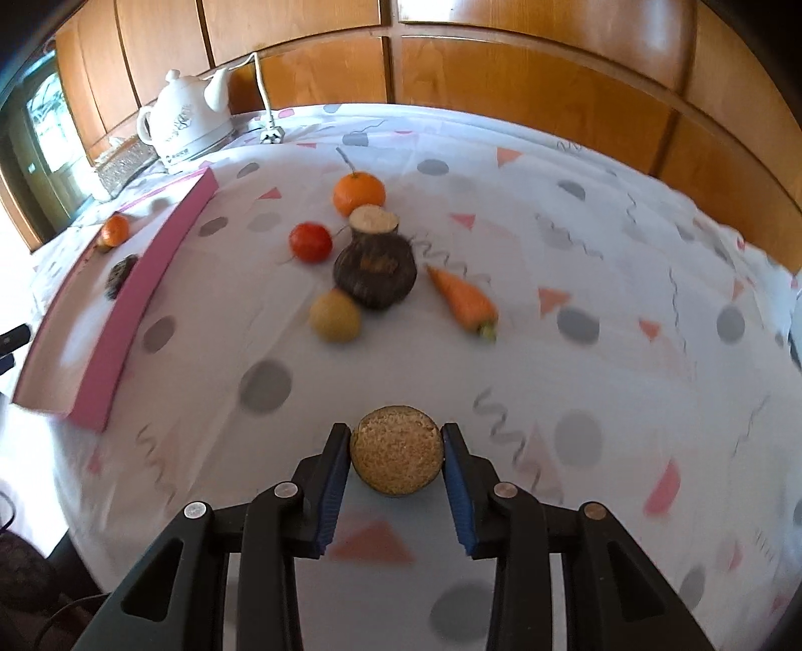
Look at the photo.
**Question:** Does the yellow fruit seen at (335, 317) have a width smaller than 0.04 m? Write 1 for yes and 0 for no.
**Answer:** 1

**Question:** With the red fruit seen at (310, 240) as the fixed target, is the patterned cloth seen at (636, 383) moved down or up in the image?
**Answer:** up

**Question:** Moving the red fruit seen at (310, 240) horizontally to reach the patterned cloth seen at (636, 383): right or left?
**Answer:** right

